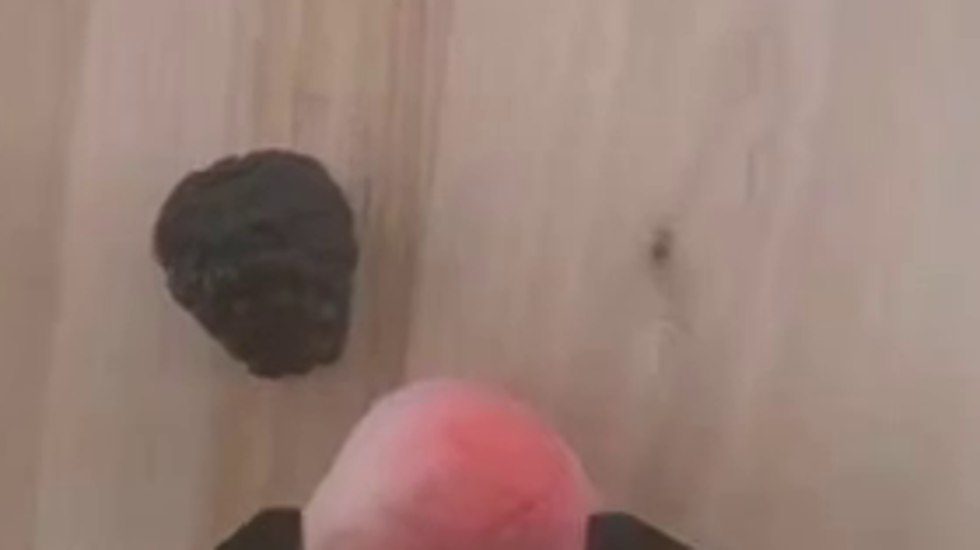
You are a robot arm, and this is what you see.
The dark berry measures 2.2 centimeters across.
The vector from the small pink fruit @ x=442, y=502 to the dark berry @ x=257, y=257 has a length of 3.3 centimeters.
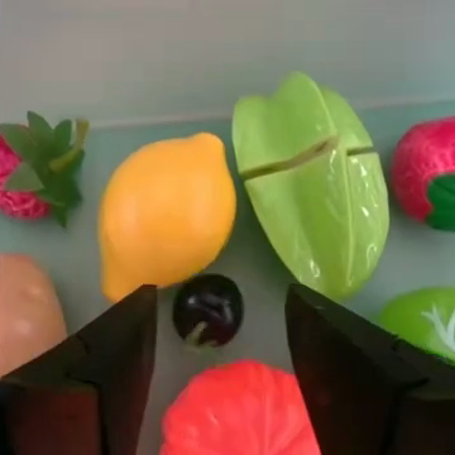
The small dark fruit measures 2.5 centimeters across.
The vector from the strawberry @ x=25, y=171 to the lemon @ x=164, y=215 has a length of 4.9 centimeters.
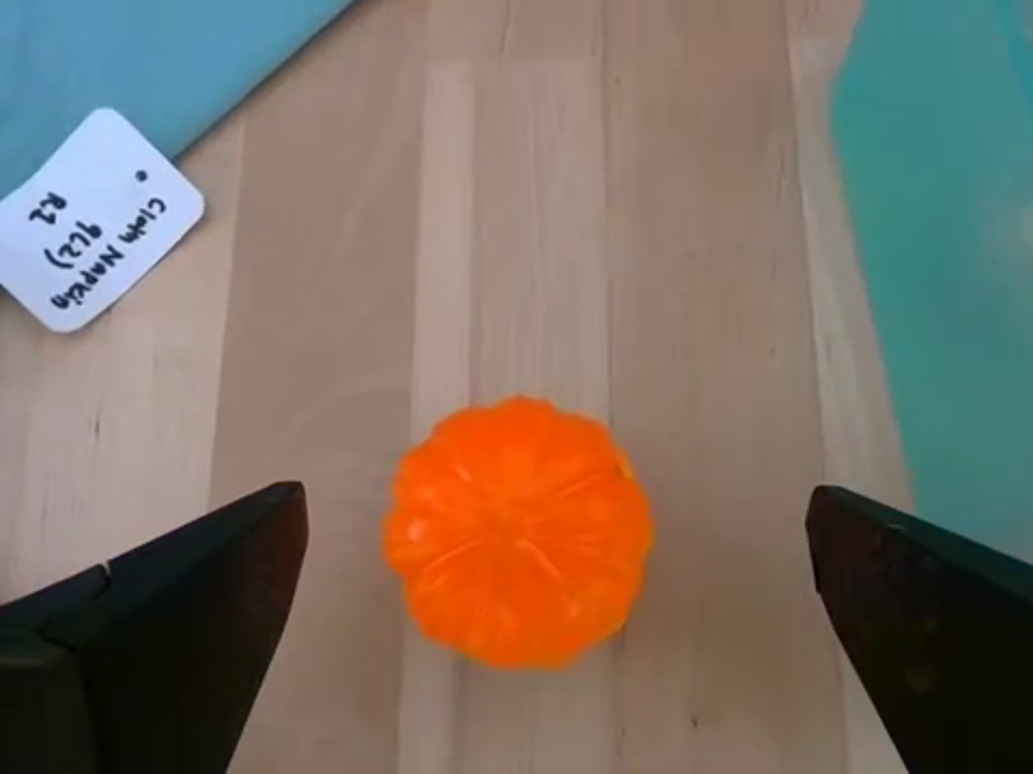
The label card measures 4.9 centimeters across.
The vector from the label card @ x=85, y=220 to the ribbed orange fruit @ x=517, y=527 has a length of 13.5 centimeters.
